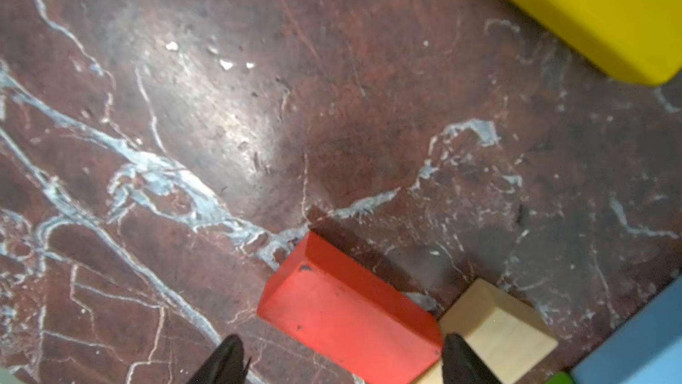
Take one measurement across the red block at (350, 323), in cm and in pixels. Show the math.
Real size ≈ 3.2 cm
Edge pixels: (327, 357), (380, 280)
Size in the image = sqrt((380 - 327)^2 + (357 - 280)^2) = 93 px
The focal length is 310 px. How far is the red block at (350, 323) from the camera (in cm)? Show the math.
Distance = focal length * real size / size in the image = 310 * 3.2 / 93 = 10.7 cm
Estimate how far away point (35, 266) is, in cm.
11.5
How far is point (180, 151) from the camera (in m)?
0.097
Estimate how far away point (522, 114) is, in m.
0.090
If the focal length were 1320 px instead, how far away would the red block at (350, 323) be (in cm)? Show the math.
Distance = focal length * real size / size in the image = 1320 * 3.2 / 93 = 45.4 cm
